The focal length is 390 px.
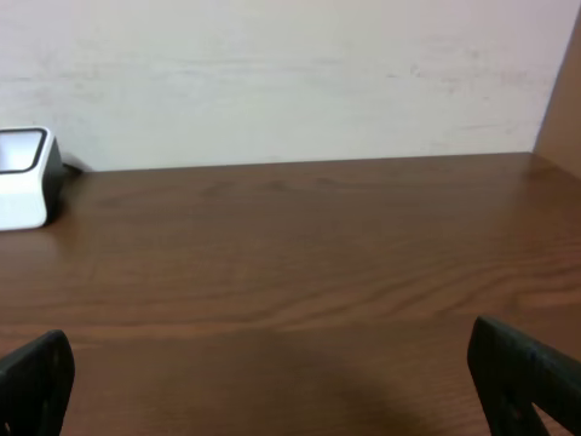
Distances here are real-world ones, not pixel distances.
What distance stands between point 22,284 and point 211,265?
0.589 feet

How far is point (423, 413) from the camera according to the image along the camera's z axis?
269 millimetres

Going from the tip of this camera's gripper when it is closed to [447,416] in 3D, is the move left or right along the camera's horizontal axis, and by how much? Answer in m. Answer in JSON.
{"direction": "right", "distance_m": 0.111}

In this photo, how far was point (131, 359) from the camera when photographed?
0.951 ft

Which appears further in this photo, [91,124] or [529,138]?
[529,138]

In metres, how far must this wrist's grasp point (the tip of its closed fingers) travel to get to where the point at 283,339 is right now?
0.231

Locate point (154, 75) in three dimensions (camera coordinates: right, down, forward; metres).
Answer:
(-0.187, -0.195, 0.524)

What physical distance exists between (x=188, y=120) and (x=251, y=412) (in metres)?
0.425

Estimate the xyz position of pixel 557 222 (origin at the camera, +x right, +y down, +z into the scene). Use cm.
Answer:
(32.4, 0.5, 50.0)

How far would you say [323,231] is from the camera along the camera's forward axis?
0.455 m

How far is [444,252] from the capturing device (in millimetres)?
434

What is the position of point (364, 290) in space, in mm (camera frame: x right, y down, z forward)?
(69, 67, 373)

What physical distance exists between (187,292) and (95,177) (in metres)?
0.301

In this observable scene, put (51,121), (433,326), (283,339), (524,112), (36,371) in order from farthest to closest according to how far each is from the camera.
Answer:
(524,112) > (51,121) > (433,326) > (283,339) > (36,371)

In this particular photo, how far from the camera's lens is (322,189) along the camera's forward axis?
547mm

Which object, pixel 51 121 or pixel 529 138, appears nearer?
pixel 51 121

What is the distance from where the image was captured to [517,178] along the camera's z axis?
1.985ft

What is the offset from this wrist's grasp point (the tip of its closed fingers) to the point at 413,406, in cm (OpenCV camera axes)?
(9.0, 9.4, 17.8)

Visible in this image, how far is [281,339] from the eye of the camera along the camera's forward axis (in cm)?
31.7

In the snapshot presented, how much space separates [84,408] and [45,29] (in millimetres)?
462

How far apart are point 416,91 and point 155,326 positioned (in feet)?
1.650

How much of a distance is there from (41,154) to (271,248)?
0.291 m

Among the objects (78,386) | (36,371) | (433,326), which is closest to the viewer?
(36,371)

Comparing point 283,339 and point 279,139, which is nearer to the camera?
point 283,339

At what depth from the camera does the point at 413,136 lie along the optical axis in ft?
2.109

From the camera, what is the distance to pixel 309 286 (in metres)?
0.374

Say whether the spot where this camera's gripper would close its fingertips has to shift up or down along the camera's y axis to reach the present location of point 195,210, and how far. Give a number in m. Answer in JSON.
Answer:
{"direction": "up", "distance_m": 0.044}
